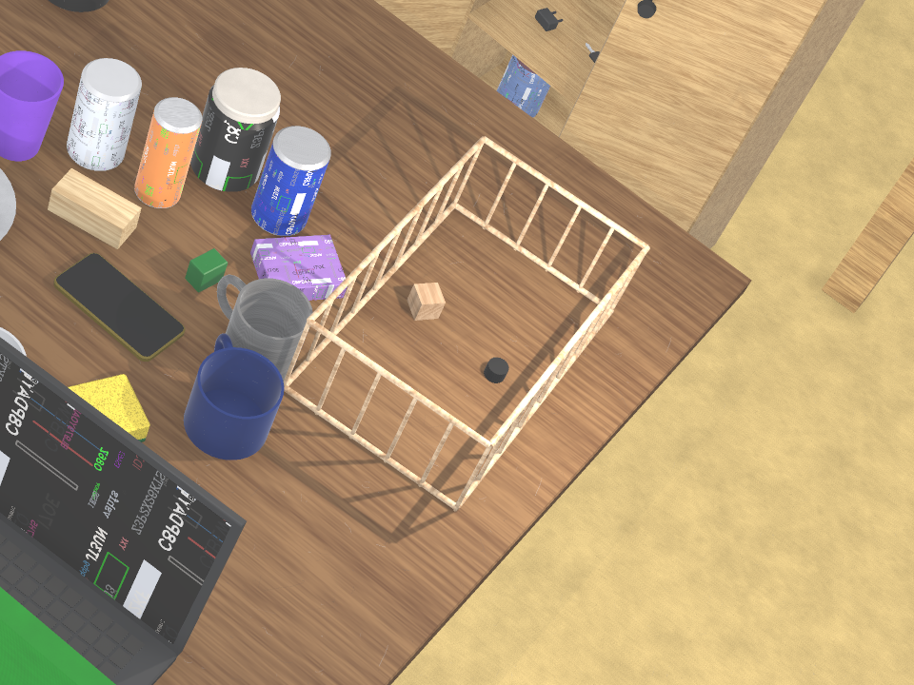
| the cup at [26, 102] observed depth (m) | 2.12 |
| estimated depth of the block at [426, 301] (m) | 2.22 |
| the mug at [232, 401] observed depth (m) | 2.09 |
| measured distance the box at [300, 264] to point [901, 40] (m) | 2.09 |
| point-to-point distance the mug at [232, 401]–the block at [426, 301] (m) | 0.27 |
